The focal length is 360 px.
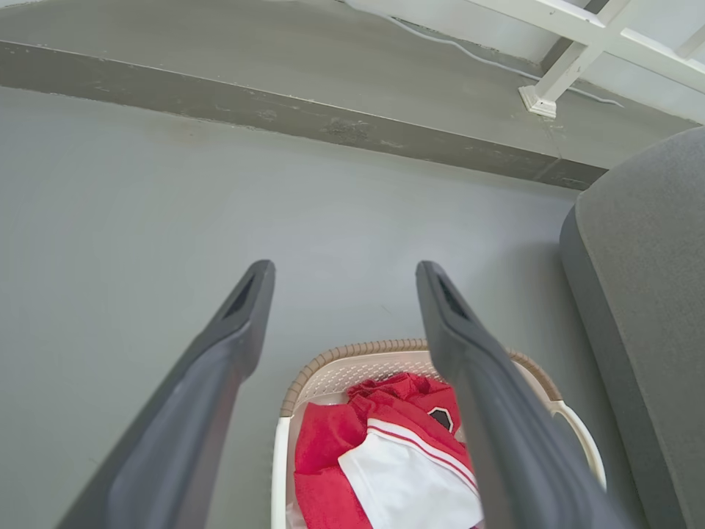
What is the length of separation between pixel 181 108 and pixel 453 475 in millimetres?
602

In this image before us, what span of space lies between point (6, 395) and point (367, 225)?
0.478m

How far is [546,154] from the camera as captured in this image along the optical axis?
2.260ft

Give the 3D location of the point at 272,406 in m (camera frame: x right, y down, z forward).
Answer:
(-0.091, 0.162, 0.407)

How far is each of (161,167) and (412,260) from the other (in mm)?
393

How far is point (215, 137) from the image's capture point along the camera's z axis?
0.539 m

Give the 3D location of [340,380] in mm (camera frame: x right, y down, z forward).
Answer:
(-13, 118, 371)

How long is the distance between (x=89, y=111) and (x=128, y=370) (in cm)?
38.3

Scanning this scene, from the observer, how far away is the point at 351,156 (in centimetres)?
61.6

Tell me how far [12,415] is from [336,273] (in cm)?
38.6

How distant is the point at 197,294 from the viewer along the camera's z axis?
0.431 m

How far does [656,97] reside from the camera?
97.5cm

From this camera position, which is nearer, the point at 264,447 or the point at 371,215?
the point at 264,447

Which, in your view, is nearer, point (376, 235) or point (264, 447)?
point (264, 447)

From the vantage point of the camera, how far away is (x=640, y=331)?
1.521 feet

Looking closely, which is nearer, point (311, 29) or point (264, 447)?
point (264, 447)

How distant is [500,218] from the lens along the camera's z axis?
0.671 metres

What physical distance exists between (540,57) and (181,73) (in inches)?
32.29

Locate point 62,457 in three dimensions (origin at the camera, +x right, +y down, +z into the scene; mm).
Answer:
(-278, 186, 321)

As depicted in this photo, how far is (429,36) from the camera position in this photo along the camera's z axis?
0.737 meters

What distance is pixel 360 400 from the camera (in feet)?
1.314
